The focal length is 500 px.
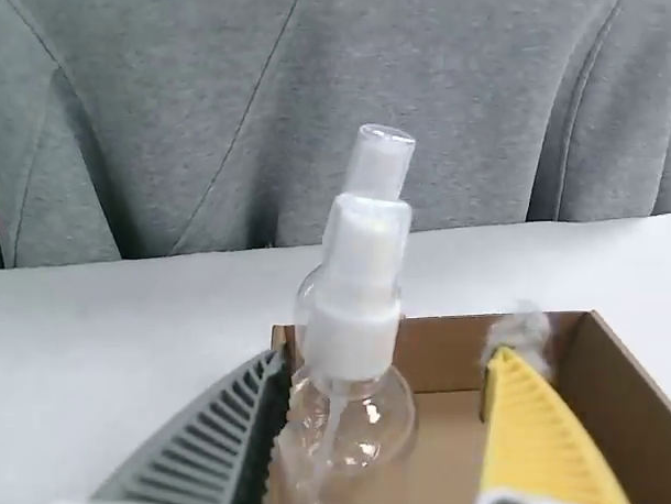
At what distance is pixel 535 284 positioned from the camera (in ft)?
1.151

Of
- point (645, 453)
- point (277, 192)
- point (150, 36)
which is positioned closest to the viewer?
point (645, 453)

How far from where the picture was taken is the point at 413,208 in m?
0.391

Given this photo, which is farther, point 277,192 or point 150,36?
point 277,192

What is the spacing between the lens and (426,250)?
0.384 metres

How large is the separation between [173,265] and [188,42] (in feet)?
0.507

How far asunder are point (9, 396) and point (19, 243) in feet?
0.453

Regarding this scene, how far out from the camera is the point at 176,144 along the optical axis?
335 mm

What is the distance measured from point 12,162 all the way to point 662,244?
478 mm

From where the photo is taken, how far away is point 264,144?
34.3cm

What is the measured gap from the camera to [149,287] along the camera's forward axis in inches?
13.53

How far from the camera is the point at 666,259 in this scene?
0.375 metres

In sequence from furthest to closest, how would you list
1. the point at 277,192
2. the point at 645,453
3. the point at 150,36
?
the point at 277,192 → the point at 150,36 → the point at 645,453

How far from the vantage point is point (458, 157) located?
366mm

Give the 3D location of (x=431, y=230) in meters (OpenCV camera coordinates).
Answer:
(0.079, -0.018, 0.407)

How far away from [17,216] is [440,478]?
1.065 feet

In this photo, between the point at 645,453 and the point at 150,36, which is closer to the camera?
the point at 645,453

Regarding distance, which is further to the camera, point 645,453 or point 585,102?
point 585,102

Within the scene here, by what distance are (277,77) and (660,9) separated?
0.824 feet

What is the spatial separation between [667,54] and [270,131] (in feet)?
0.909

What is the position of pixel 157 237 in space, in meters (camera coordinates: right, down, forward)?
(-0.137, -0.011, 0.381)

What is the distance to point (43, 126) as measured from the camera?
1.045 feet

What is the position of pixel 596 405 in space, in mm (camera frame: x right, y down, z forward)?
(123, 72, 235)
